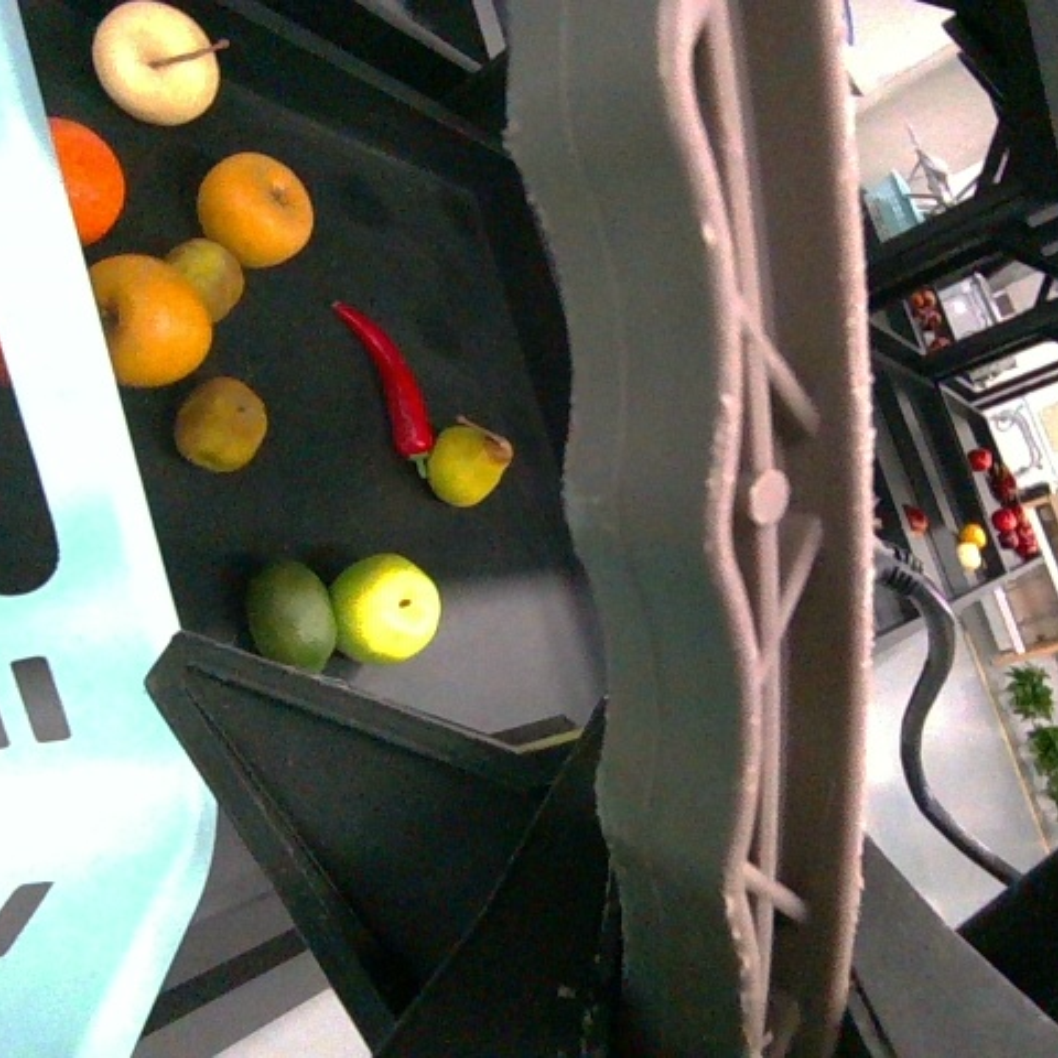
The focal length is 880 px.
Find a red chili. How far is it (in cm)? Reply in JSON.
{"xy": [391, 382], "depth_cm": 73.3}
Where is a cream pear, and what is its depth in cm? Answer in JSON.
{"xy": [155, 58], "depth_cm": 59.1}
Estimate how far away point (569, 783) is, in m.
0.079
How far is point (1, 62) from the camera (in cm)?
19.0
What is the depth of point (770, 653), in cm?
6.5
